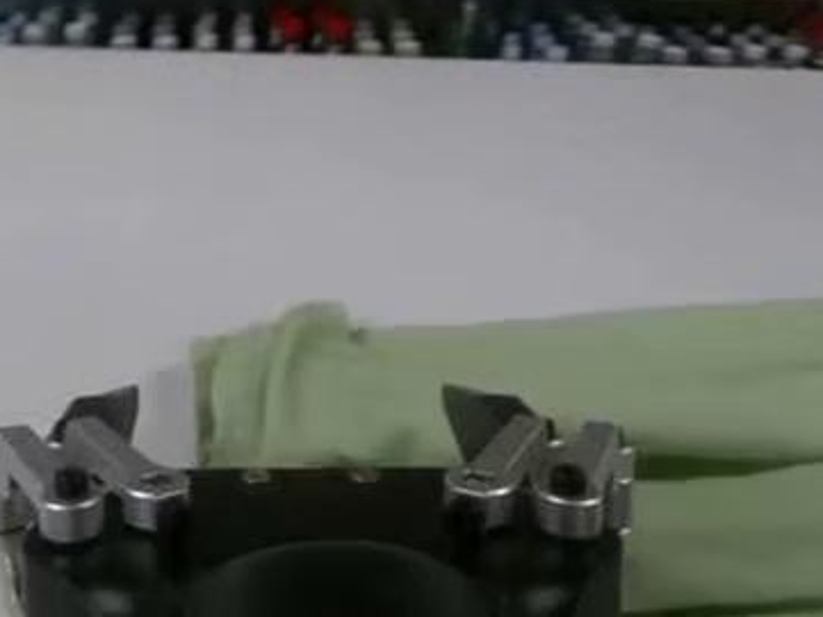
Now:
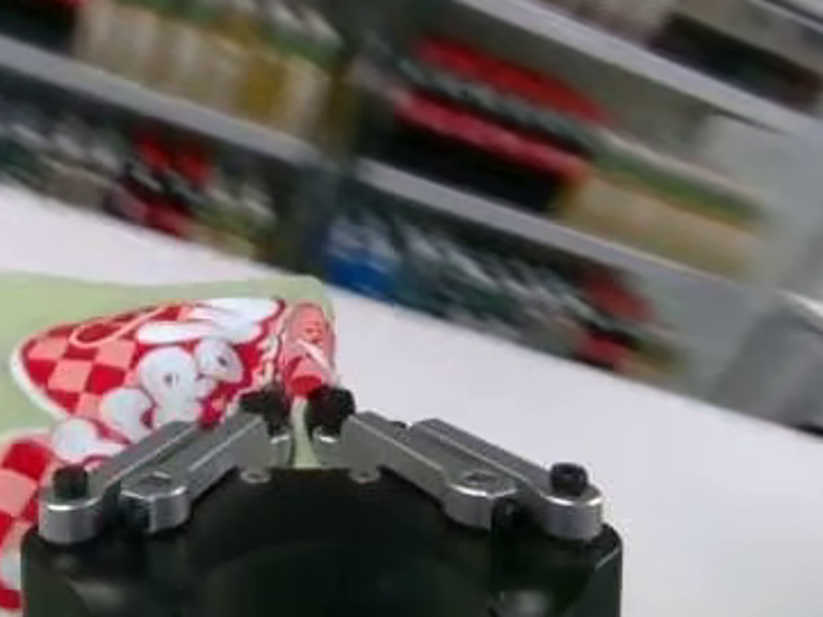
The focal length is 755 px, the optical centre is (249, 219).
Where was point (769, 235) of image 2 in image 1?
out of view
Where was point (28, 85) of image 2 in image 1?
out of view
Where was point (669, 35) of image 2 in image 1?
out of view
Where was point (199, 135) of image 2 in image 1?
out of view
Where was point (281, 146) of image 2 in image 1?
out of view
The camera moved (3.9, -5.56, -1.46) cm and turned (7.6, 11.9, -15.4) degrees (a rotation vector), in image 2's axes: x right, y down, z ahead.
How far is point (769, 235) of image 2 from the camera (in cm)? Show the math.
Same point in image 1: out of view, so can't triangulate
Depth ≈ 155.5 cm
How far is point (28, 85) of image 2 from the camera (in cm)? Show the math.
Same point in image 1: out of view, so can't triangulate
Depth ≈ 149.5 cm
